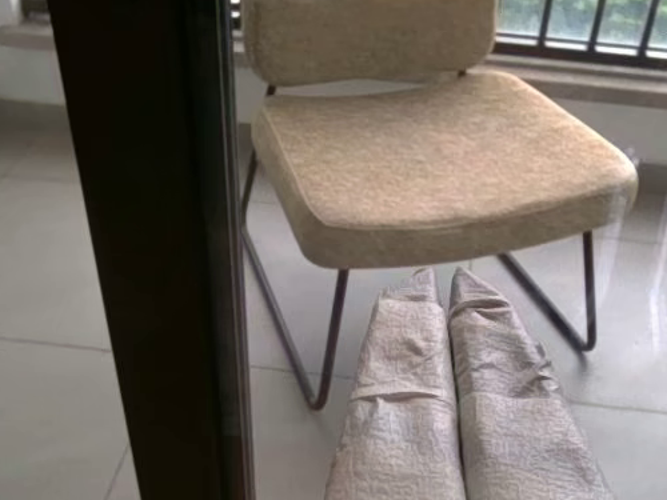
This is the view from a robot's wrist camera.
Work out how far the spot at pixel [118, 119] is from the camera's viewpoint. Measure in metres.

0.59 m, roughly.

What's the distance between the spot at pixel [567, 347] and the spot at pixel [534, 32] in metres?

It's about 0.87 m.

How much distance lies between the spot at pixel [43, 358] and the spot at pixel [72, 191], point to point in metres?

I'd say 0.56 m.

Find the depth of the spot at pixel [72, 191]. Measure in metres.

Roughly 2.15 m.

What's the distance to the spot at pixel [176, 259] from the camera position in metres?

I'd say 0.66 m.

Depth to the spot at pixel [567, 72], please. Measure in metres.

It's about 2.16 m away.

